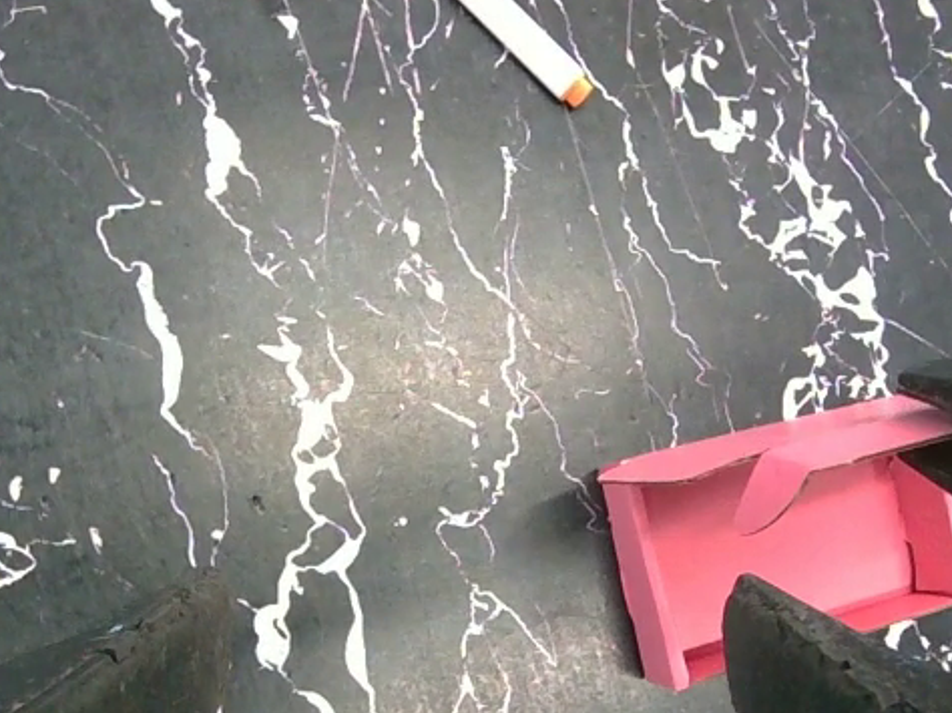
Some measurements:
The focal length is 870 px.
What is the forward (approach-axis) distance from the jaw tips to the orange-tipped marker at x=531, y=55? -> About 9.3 inches, forward only.
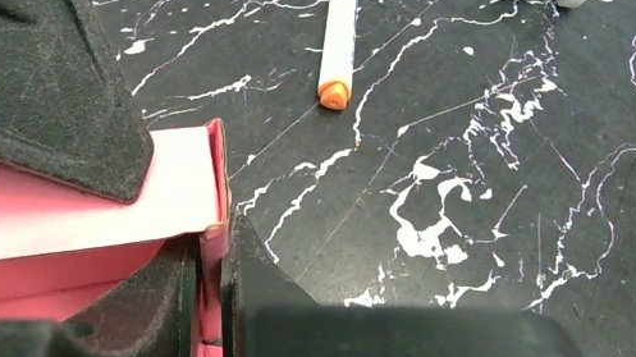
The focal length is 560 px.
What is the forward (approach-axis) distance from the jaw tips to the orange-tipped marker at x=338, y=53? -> About 3.8 inches, forward only.
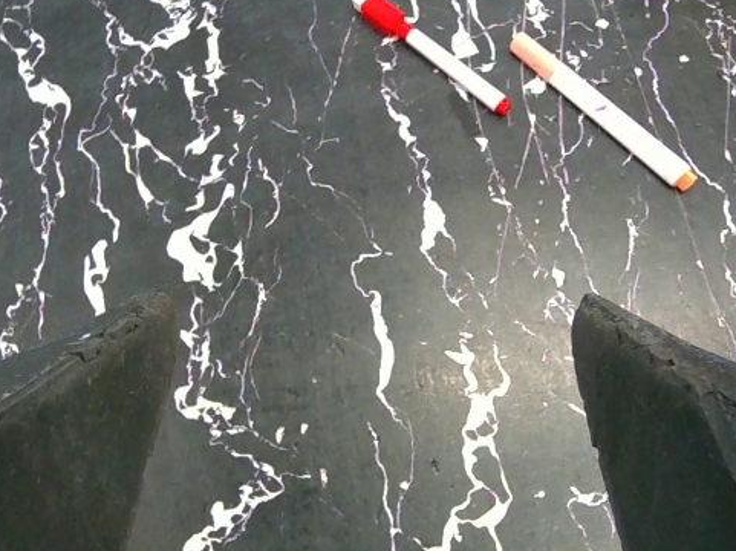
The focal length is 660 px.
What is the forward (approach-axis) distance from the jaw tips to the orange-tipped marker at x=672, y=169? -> About 6.1 inches, forward only.
